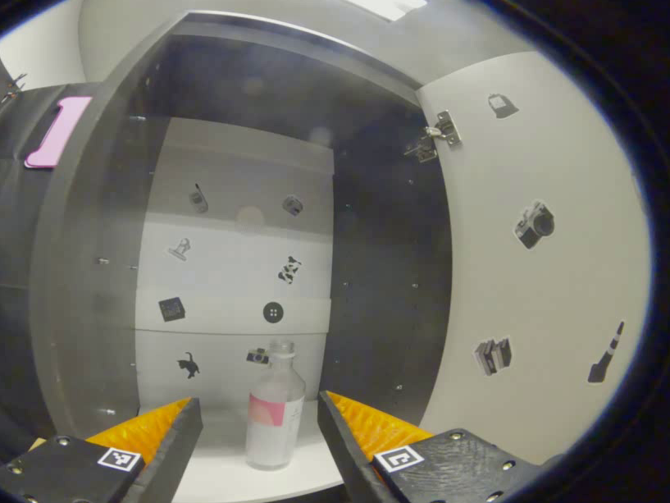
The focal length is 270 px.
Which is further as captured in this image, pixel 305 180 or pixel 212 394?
pixel 305 180

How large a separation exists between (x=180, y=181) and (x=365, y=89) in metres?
0.363

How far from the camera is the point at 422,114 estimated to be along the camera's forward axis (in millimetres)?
345

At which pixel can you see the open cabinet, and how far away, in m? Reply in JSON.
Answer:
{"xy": [97, 281], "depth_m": 0.146}

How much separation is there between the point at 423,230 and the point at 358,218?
159mm

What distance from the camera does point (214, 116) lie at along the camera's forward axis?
1.338 ft

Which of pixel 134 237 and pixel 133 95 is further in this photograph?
pixel 134 237

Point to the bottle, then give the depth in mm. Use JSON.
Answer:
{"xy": [274, 408], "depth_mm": 219}

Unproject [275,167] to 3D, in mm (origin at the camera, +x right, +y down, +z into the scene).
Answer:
(-114, -197, 506)

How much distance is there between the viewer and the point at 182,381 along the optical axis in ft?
1.101

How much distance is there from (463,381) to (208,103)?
0.599 m

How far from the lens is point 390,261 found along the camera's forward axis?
1.315 feet

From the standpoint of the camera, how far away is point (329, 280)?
0.531 meters

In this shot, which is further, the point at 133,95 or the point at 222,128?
the point at 222,128

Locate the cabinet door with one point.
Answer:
(548, 281)

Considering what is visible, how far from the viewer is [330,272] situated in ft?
1.755

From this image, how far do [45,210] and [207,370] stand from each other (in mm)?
398

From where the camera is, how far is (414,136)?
368 millimetres

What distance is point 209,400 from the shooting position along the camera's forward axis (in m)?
0.356

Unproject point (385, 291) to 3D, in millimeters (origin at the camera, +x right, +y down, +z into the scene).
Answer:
(81, 68, 400)
